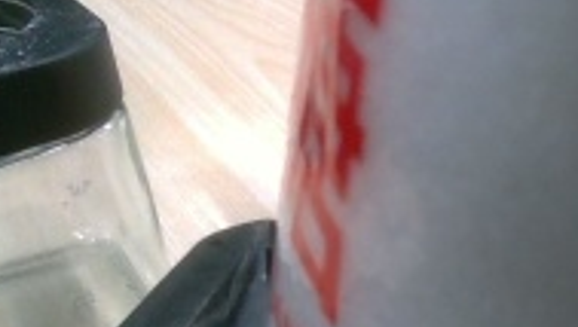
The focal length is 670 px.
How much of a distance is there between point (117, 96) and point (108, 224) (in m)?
0.029

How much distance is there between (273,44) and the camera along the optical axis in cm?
36.1

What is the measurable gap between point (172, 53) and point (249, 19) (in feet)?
0.185

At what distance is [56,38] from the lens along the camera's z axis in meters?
0.137

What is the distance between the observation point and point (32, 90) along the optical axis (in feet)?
0.421

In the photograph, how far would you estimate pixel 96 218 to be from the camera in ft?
0.498

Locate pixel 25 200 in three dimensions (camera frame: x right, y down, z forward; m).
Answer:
(-0.049, 0.007, 0.140)

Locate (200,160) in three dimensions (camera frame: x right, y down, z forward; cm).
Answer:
(-3.2, -0.1, 26.4)

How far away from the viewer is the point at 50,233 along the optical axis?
147 millimetres

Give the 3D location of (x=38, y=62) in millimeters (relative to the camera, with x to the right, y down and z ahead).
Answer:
(-42, -17, 128)

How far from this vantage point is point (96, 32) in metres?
0.139

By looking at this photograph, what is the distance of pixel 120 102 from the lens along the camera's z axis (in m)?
0.145

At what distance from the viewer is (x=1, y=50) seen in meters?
0.132

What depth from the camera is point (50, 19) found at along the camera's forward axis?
0.146 m

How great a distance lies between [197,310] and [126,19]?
1.112ft
